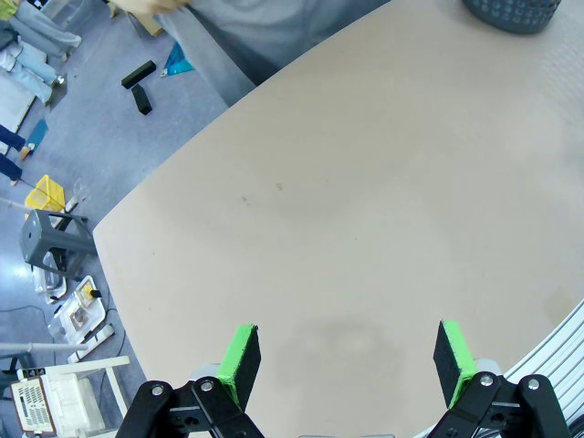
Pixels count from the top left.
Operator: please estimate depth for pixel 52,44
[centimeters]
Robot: 230.5 centimeters.
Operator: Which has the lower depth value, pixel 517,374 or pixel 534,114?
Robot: Pixel 517,374.
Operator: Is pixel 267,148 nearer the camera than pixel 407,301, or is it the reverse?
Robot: Pixel 407,301.
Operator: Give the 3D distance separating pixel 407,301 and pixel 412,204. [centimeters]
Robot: 12.8 centimeters.
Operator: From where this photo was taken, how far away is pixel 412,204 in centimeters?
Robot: 42.1 centimeters.
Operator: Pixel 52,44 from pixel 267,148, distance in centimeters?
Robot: 338.6 centimeters.
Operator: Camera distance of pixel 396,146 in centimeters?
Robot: 44.6 centimeters.
